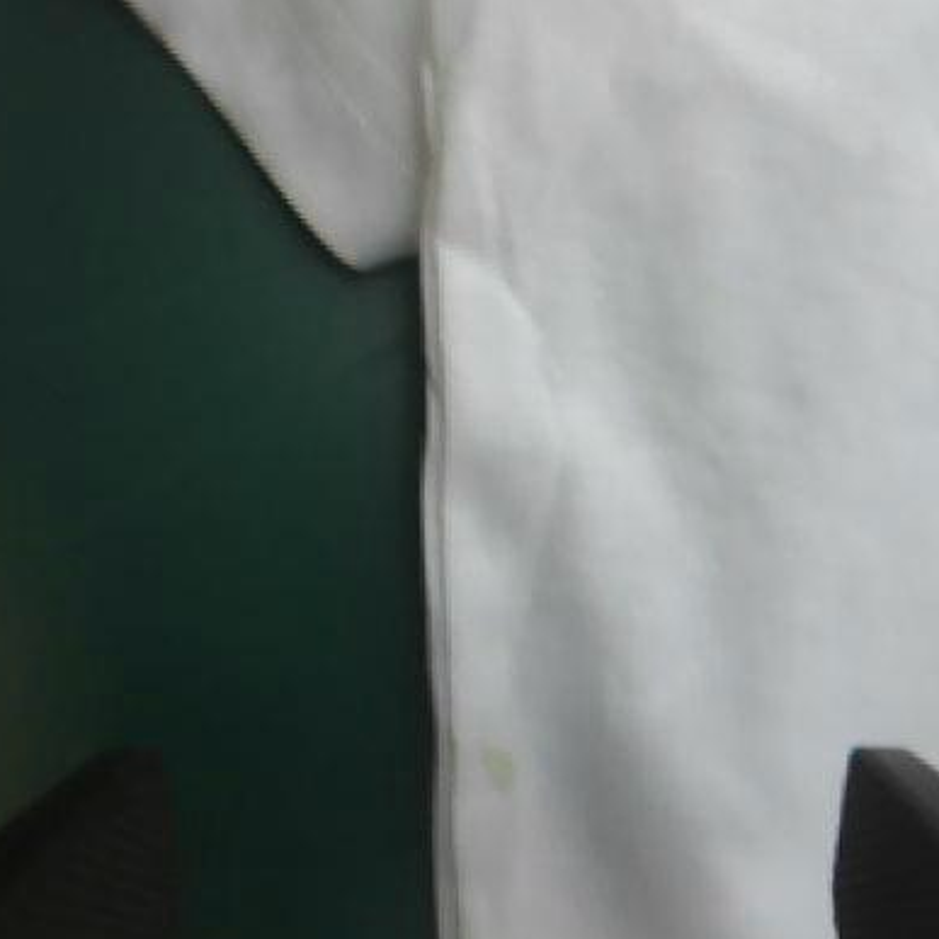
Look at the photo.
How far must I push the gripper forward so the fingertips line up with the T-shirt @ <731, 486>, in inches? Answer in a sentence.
Along the gripper's pointing direction, the T-shirt @ <731, 486> lies ahead of the fingertips by 2.3 inches.

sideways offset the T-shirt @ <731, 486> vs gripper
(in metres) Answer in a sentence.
The horizontal offset in the image from the tool tip to the T-shirt @ <731, 486> is 0.031 metres right.

